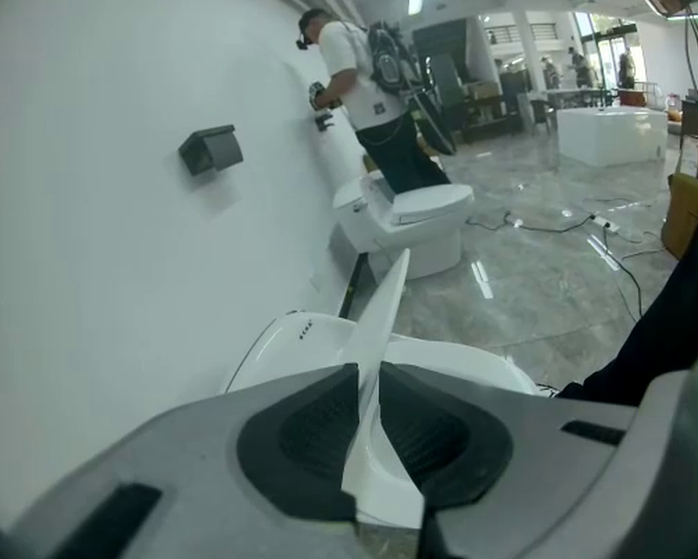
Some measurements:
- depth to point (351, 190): 40.1 in
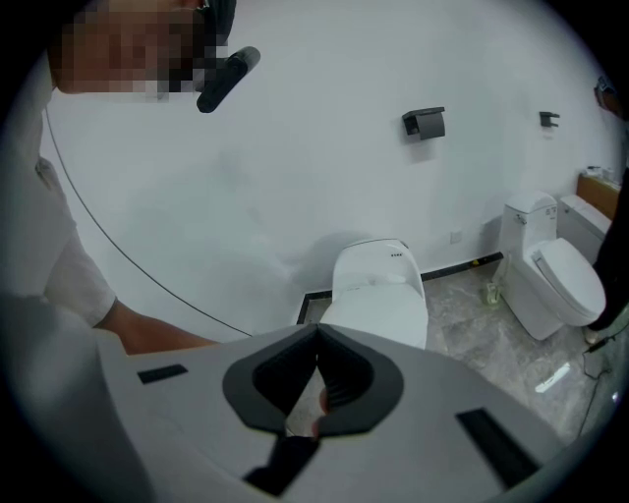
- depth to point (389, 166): 25.2 in
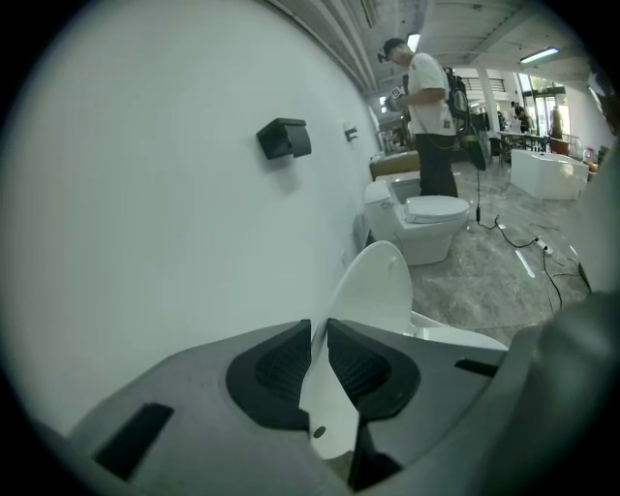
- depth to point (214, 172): 11.3 in
